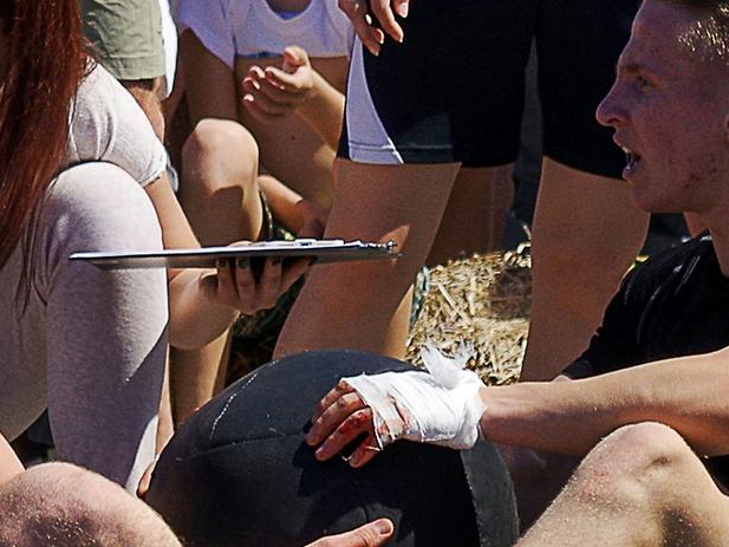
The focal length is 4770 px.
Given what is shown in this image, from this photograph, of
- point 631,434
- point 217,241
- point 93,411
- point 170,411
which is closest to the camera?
point 631,434

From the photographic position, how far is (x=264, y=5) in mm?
13986

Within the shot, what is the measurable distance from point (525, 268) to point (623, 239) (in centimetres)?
381

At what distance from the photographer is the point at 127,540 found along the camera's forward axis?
20.4 ft

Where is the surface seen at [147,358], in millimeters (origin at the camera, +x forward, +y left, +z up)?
(9100, 415, -162)

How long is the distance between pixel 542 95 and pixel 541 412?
2956 millimetres

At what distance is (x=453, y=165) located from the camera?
33.4ft

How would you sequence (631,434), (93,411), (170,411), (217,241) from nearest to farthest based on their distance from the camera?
(631,434), (93,411), (170,411), (217,241)

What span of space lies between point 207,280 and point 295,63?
4.07 m

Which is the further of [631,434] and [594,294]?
[594,294]

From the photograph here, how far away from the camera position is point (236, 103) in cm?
1401

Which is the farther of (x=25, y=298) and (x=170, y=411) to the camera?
(x=170, y=411)

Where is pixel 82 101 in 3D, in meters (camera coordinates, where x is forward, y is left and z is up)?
(9.22, 0.55, 0.33)

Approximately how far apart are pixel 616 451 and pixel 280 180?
727cm

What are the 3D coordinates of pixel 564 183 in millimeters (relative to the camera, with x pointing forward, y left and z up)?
(10286, -430, 193)

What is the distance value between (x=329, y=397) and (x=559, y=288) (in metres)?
3.24

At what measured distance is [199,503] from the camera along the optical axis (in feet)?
24.0

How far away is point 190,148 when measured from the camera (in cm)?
1304

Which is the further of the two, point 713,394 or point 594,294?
point 594,294

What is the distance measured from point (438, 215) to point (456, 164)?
0.69 ft

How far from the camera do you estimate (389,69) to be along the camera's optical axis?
1011 cm

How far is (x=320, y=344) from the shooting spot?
402 inches

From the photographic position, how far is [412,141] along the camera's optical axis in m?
10.1
